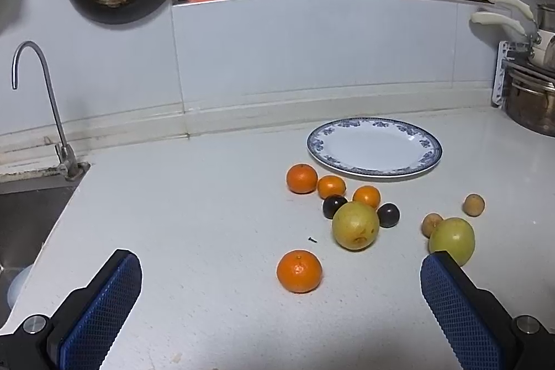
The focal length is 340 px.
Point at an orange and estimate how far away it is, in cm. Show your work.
Pixel: (299, 270)
Edges: (276, 271), (322, 271)
Span in the image = 322 - 276 = 46 px
Real span ≈ 3.9 cm
Depth = focal length · real span / span in the image = 340 · 3.9 / 46 = 28.8 cm
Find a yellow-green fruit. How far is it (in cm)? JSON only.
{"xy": [455, 236], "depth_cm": 28.4}
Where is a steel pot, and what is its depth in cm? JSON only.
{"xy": [538, 106], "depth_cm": 54.8}
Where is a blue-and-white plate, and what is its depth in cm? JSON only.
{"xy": [354, 146], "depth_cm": 54.4}
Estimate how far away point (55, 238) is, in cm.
35.8
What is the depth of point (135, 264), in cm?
9.9
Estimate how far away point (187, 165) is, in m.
0.524
